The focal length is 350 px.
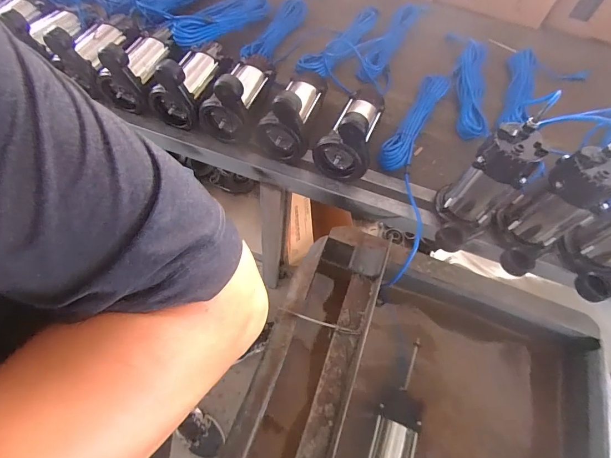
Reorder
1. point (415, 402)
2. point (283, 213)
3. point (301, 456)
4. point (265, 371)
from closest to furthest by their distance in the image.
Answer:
point (301, 456) → point (265, 371) → point (415, 402) → point (283, 213)

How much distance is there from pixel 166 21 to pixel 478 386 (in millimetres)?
1187

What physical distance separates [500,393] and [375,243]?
40.9 centimetres

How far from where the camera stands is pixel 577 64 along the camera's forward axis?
41.73 inches

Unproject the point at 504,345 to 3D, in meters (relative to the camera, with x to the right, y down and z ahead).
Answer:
(0.455, 0.263, 0.815)

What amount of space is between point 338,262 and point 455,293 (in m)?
0.25

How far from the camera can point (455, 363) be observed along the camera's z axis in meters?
0.79

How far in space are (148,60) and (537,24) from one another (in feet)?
3.85

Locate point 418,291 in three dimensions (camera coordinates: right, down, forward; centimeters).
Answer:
(24.4, 13.3, 76.5)

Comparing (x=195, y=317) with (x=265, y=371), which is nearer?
(x=195, y=317)

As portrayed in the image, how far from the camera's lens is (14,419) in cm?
12.9

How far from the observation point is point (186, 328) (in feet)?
0.54

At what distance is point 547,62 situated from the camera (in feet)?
3.59

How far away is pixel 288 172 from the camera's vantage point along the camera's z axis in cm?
78.7

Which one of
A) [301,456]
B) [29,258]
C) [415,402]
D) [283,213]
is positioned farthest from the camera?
[283,213]

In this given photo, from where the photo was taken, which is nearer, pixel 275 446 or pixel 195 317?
pixel 195 317

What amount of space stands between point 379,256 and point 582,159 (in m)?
0.36

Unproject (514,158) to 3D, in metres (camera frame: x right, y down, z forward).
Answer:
(0.338, -0.115, 0.561)

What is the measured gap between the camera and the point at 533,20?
1078 mm

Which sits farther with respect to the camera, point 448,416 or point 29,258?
point 448,416

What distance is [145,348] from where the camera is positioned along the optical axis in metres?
0.15

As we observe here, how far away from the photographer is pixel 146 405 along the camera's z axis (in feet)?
0.49

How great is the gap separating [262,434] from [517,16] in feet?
4.55
